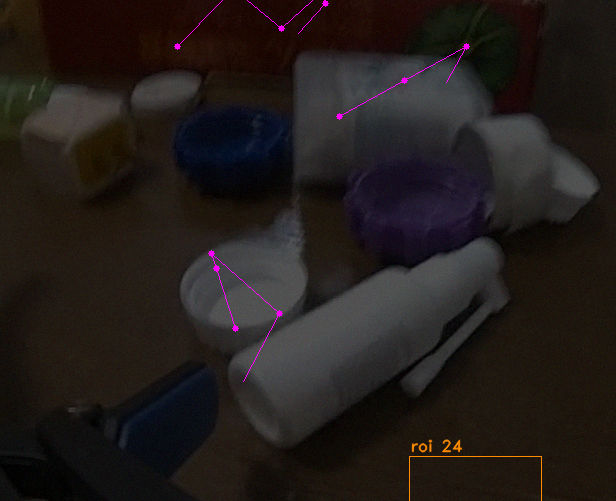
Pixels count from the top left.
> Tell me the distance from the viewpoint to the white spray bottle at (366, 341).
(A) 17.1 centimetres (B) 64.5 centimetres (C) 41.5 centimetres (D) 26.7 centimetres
(A) 17.1 centimetres
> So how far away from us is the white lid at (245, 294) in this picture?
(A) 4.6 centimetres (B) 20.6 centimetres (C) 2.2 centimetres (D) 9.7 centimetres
(B) 20.6 centimetres
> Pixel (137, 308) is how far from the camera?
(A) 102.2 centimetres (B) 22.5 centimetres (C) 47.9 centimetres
(B) 22.5 centimetres
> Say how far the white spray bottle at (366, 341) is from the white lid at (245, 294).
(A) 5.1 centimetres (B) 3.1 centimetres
(A) 5.1 centimetres
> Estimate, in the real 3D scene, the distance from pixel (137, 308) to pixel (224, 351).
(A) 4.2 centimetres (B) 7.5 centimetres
(A) 4.2 centimetres
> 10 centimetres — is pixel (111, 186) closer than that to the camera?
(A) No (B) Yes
(A) No
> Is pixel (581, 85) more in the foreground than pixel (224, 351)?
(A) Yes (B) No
(B) No
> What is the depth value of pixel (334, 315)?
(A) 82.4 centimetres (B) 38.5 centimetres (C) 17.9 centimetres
(C) 17.9 centimetres
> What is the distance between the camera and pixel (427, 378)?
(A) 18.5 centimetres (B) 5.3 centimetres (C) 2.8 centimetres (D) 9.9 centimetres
(A) 18.5 centimetres
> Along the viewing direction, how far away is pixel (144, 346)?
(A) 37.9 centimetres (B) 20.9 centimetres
(B) 20.9 centimetres
